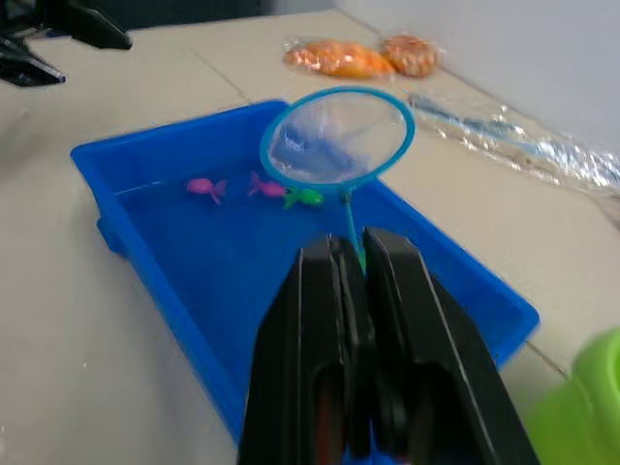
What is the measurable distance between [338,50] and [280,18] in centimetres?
23.6

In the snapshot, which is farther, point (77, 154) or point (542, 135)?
point (542, 135)

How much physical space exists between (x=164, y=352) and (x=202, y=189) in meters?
0.15

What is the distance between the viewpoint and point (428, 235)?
11.20 inches

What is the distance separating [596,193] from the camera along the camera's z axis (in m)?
0.49

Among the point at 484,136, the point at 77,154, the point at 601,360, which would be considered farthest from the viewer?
the point at 484,136

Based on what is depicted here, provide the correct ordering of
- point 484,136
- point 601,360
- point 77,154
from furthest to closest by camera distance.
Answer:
point 484,136 → point 77,154 → point 601,360

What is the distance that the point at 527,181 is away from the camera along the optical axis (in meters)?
0.49

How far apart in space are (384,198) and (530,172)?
31.2cm

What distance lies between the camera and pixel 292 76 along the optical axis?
61.4 cm

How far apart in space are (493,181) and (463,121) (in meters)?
0.13

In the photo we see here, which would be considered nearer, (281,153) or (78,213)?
(281,153)

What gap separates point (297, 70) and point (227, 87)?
13.8cm

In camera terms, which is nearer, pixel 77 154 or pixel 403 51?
pixel 77 154

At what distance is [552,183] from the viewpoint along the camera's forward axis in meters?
0.50

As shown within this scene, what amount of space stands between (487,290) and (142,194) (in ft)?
0.98

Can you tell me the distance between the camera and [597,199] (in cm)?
48.5

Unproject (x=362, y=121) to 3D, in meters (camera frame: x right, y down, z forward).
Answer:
(0.027, -0.055, 0.195)

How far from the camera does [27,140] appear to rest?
40.3 cm

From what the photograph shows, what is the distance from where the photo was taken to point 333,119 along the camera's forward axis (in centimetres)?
19.8

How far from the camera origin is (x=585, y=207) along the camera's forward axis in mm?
470

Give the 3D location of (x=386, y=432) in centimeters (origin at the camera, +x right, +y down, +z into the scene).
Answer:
(1.2, 3.3, 6.1)

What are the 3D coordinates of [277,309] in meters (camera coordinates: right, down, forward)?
(-0.006, 0.014, 0.068)
